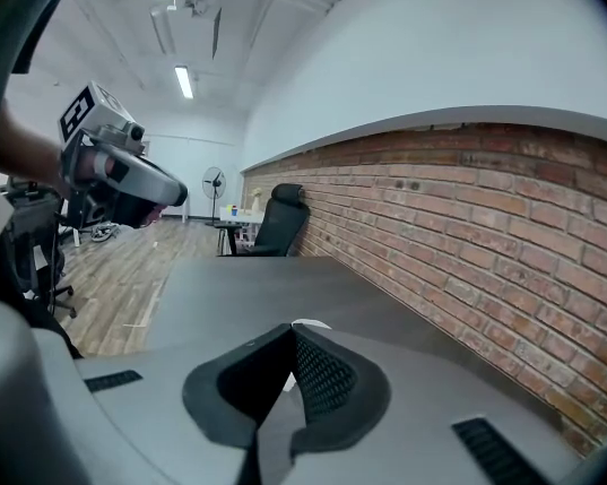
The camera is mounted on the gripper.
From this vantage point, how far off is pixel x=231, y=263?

Approximately 66 cm.

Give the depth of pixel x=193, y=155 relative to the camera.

Looks like 328 cm.

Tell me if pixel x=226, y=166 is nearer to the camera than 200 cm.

Nope.

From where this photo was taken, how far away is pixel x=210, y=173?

Roughly 345 cm from the viewpoint.

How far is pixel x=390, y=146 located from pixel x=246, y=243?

Around 136 cm, point to point.

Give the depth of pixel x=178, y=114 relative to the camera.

That's 282 cm.

